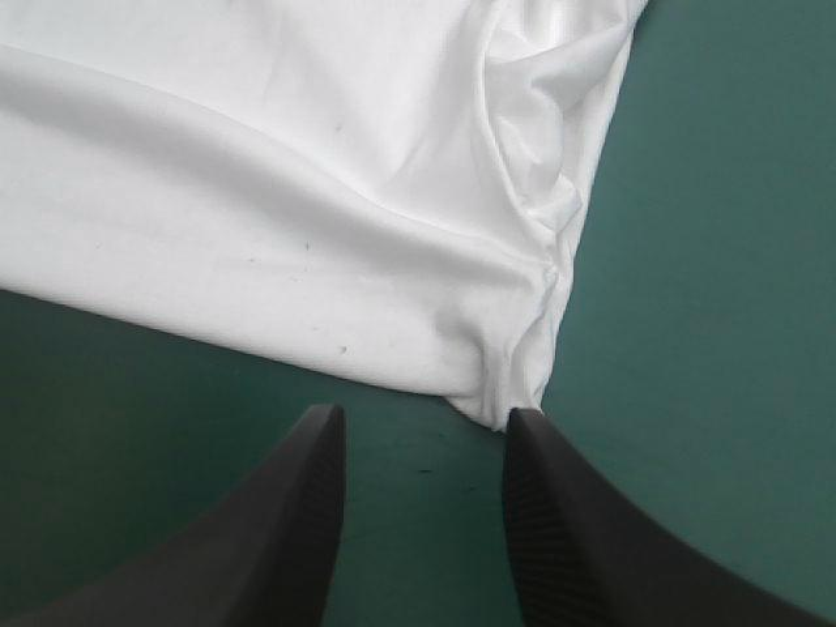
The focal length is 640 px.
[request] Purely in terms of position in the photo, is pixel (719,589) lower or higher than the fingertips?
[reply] Lower.
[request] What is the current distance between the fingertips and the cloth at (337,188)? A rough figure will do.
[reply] 186 mm.
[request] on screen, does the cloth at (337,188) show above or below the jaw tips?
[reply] Above.
